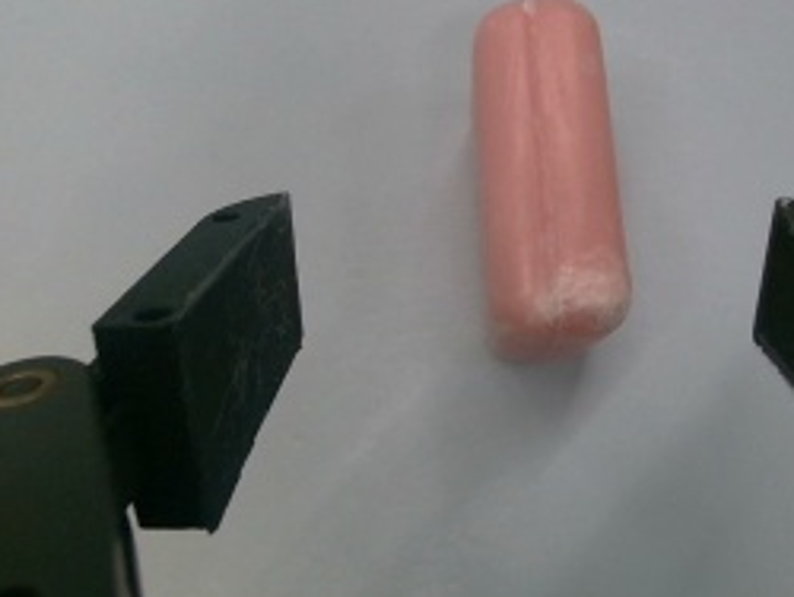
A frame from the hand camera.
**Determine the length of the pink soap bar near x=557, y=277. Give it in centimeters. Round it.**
about 8 centimeters

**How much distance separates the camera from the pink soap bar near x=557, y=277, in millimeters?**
about 136 millimeters

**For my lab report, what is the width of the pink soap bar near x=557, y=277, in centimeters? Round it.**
about 3 centimeters

